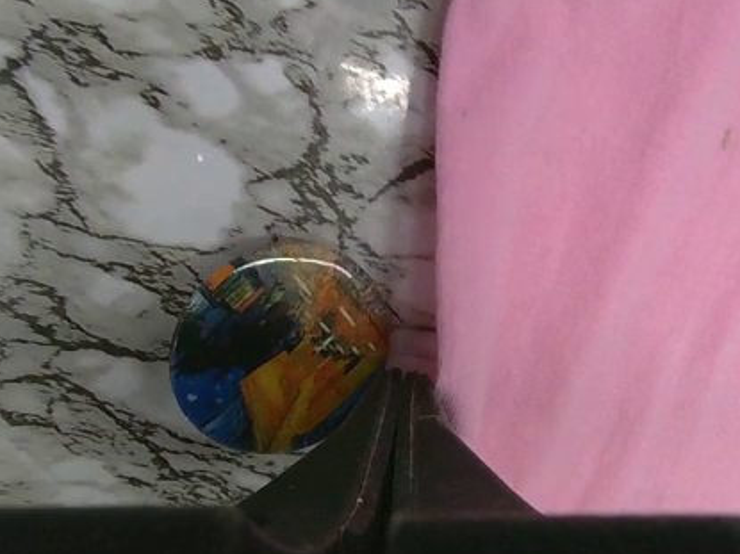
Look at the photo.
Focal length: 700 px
(1) depth from camera for point x=100, y=29
In cm, please. Digits only.
Solution: 11.7
(2) depth from camera for point x=707, y=380
In cm, please. Digits only.
Solution: 17.8
(3) depth from camera for point x=685, y=428
In cm, please. Digits only.
Solution: 18.1
(4) depth from camera for point x=518, y=278
In cm, please. Digits only.
Solution: 15.1
(5) depth from camera for point x=179, y=490
In cm, please. Digits only.
Solution: 14.5
(6) depth from camera for point x=498, y=510
In cm, please. Digits only.
Solution: 7.6
(7) distance from camera to point x=614, y=154 in cm? Digits only.
Solution: 14.9
